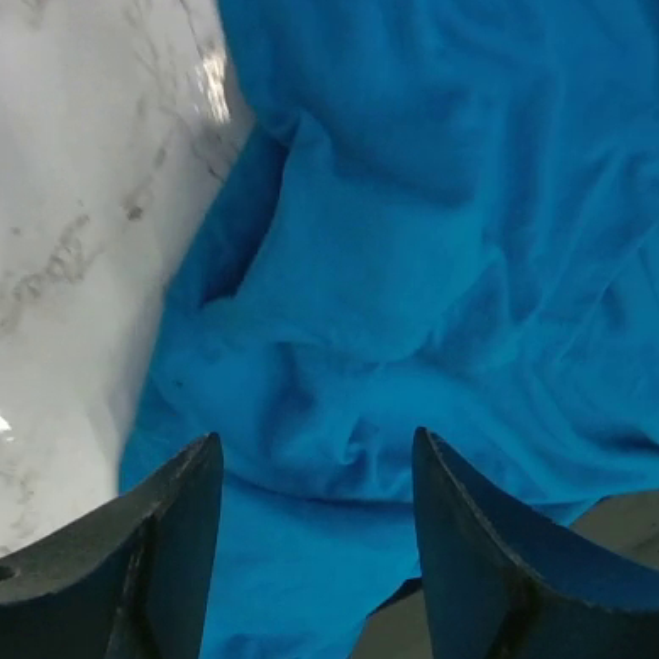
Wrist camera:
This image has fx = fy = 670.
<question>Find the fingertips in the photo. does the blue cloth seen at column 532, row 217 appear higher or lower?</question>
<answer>higher</answer>
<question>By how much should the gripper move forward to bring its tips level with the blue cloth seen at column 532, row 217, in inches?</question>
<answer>around 3.6 inches</answer>
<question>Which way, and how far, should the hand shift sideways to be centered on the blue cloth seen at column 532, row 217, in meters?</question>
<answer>0.070 meters right</answer>
